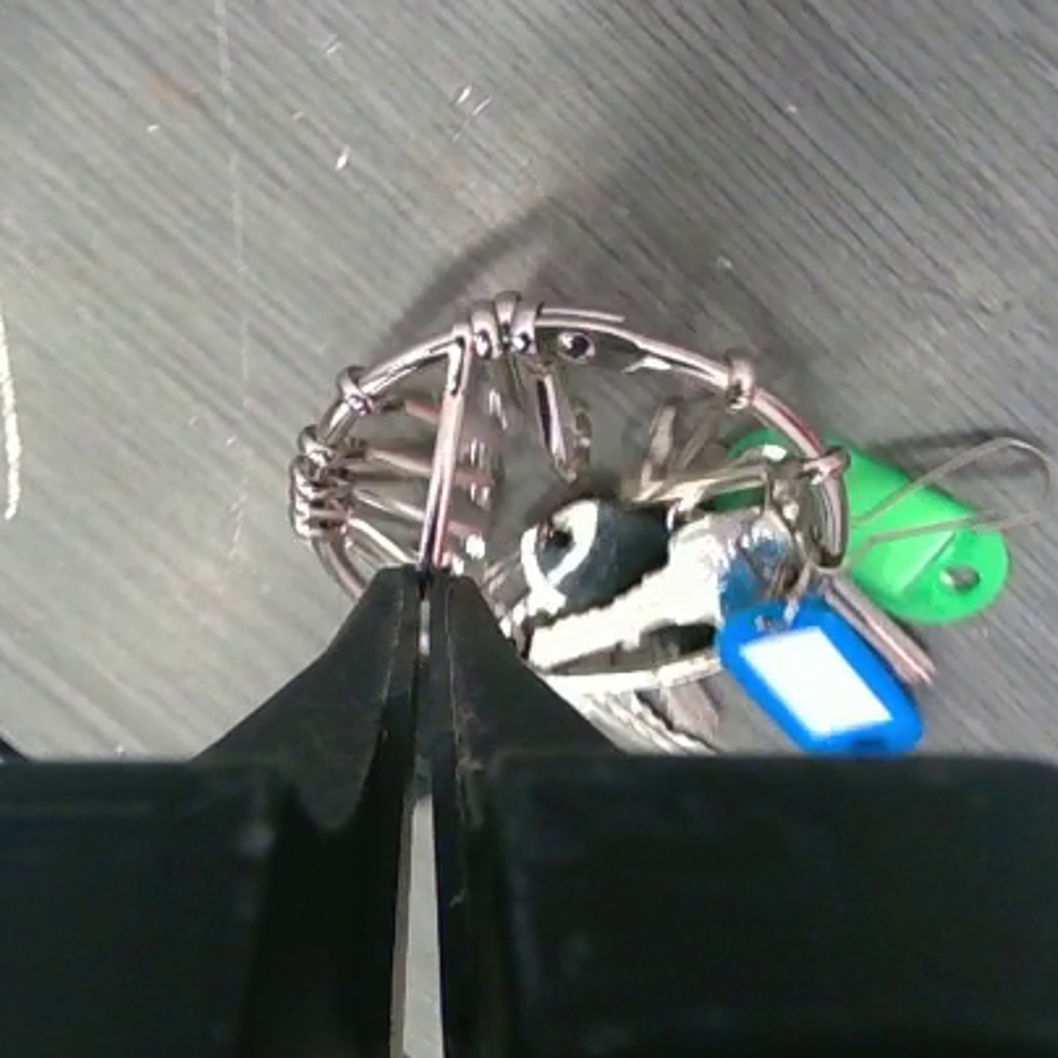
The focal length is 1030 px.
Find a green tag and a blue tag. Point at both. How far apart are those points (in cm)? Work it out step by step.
Green tag: pixel (928, 577), depth ≈ 16.0 cm
Blue tag: pixel (810, 669), depth ≈ 17.0 cm
Difference across the image ≈ 2.2 cm
Depth difference = 17.0 - 16.0 = 1.0 cm
Distance = √(difference across the image² + depth difference²) = √(2.2² + 1.0²) = 2.4 cm
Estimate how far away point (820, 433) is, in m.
0.162
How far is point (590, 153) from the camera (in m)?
0.152
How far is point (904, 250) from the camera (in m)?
0.146
